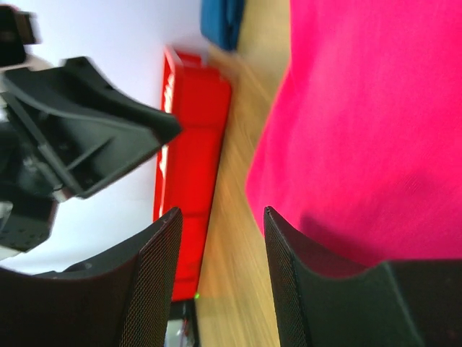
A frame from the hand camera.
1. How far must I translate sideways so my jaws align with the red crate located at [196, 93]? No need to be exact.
Left: 4 cm
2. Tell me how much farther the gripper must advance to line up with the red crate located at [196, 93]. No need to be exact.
About 23 cm
